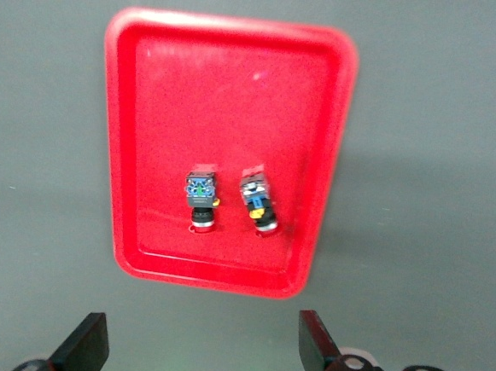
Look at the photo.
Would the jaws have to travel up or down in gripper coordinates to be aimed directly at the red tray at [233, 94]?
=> Move the gripper up.
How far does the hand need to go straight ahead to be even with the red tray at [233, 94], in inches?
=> 9.3 in along the approach axis.
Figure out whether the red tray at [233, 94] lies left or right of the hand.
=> Right.
